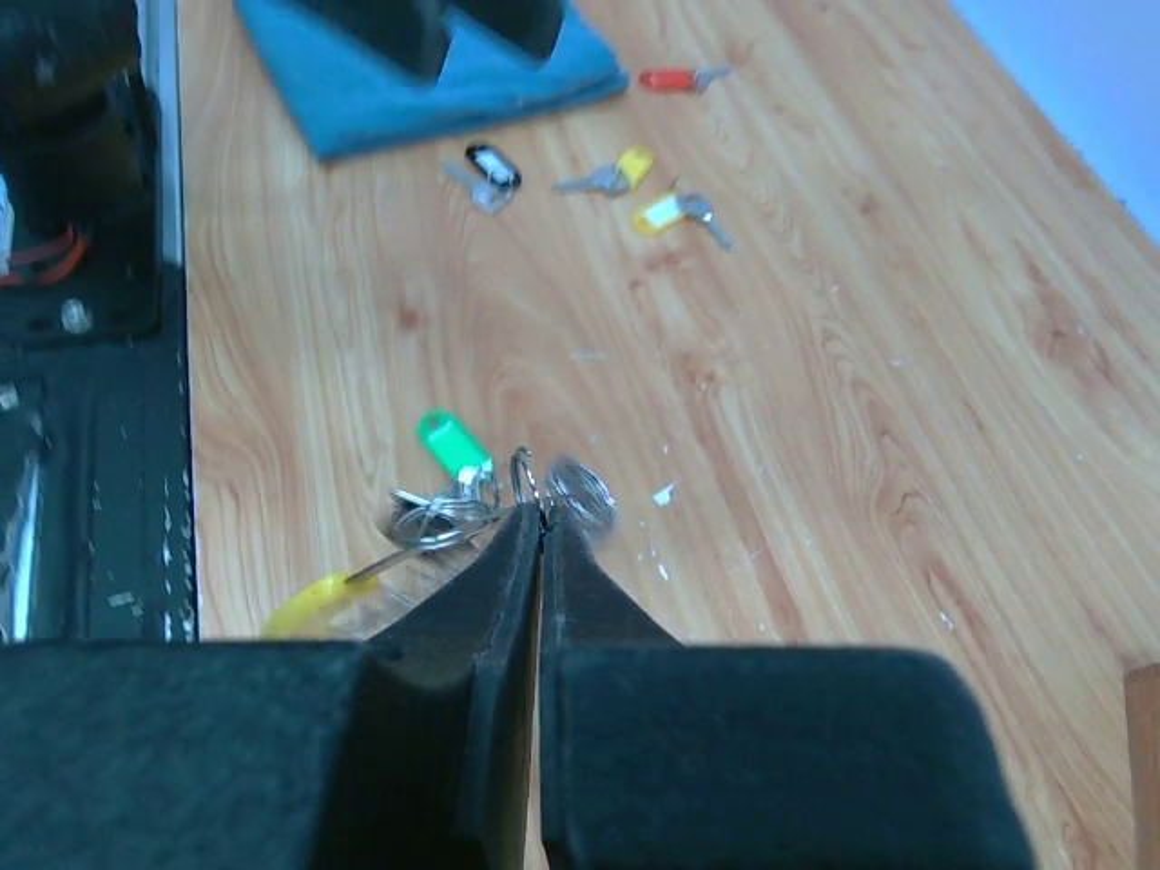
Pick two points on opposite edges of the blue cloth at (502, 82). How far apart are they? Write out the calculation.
True size ~ 24.9 cm
Edge pixels: (273, 79), (626, 85)
Apparent size = sqrt((626 - 273)**2 + (85 - 79)**2) = 353 px
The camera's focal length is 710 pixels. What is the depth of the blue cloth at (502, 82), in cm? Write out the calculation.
Distance = focal length * true size / apparent size = 710 * 24.9 / 353 = 50.1 cm
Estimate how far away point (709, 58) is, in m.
0.586
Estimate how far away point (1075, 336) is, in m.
0.492
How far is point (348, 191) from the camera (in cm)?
44.3
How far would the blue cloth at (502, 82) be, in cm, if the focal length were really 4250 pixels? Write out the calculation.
Distance = focal length * true size / apparent size = 4250 * 24.9 / 353 = 299.8 cm
